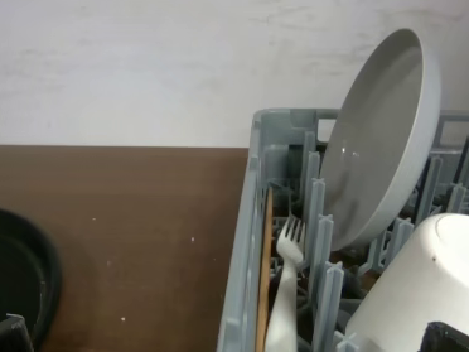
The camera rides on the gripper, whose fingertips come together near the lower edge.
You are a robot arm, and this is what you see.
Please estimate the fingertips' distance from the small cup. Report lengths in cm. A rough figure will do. 12 cm
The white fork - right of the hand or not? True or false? true
